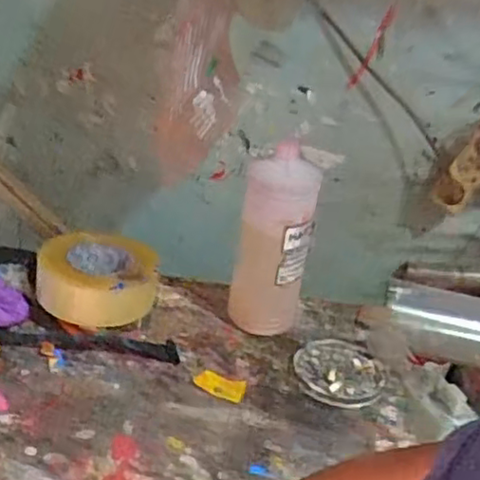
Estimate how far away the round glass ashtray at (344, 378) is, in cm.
74.6
